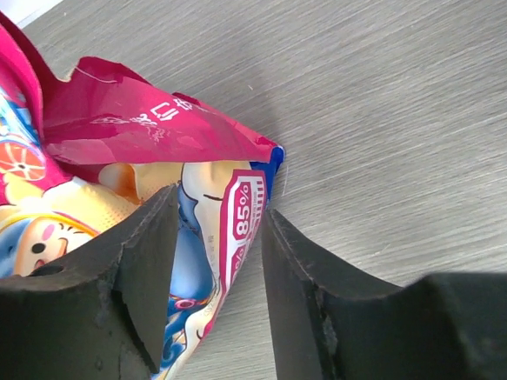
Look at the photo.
left/right distance from the fingertips to the food bag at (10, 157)
Answer: From here, 7.4 cm to the left.
Need depth of the food bag from the camera.
Answer: Somewhere near 13.6 cm.
